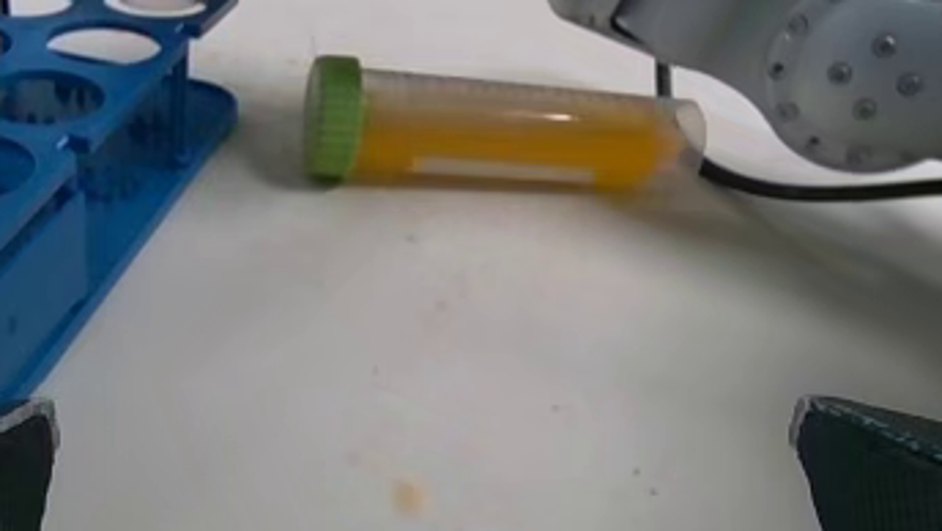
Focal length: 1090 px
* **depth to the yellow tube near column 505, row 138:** 31.6 cm
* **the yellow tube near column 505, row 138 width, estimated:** 3.0 cm
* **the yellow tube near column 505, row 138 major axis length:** 12.1 cm
